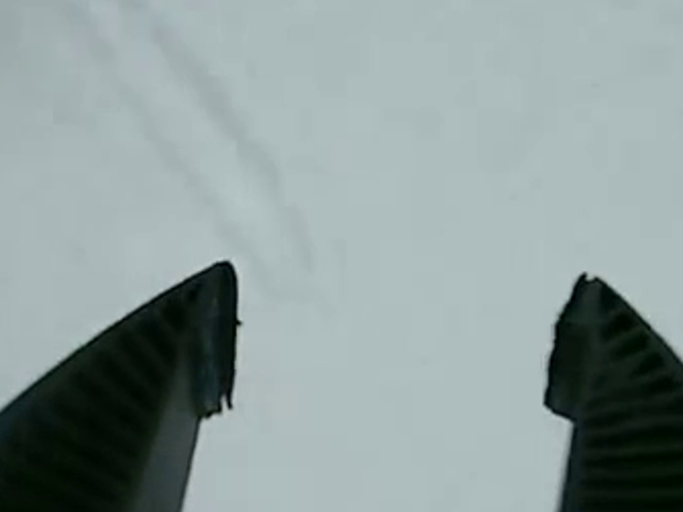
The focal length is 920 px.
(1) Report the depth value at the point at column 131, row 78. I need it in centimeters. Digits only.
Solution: 19.4
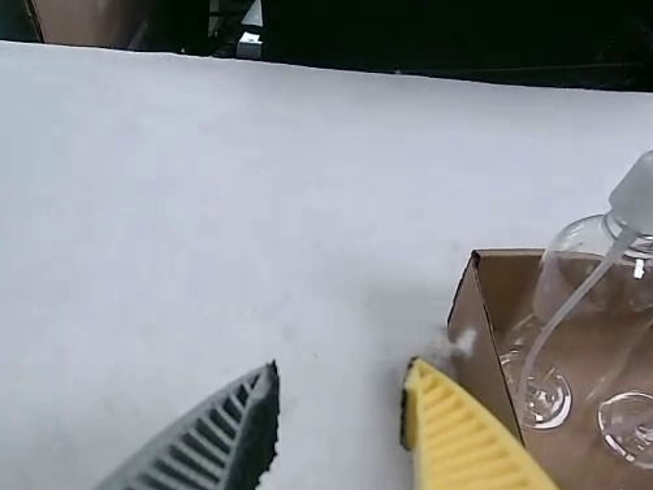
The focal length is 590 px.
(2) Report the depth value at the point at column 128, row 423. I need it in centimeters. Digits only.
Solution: 23.7
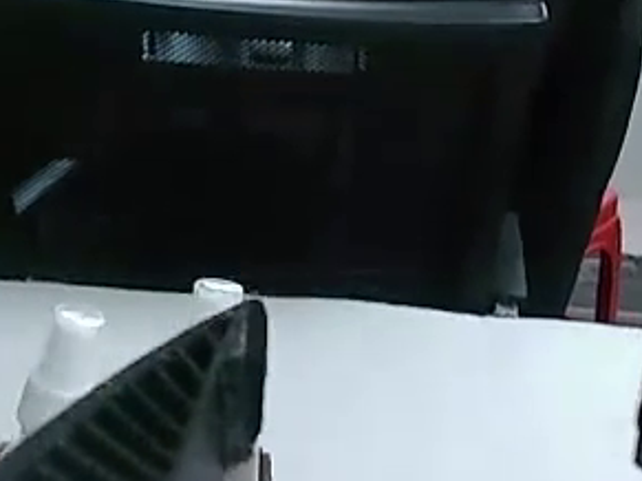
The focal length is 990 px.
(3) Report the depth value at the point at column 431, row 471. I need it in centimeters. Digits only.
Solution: 49.0
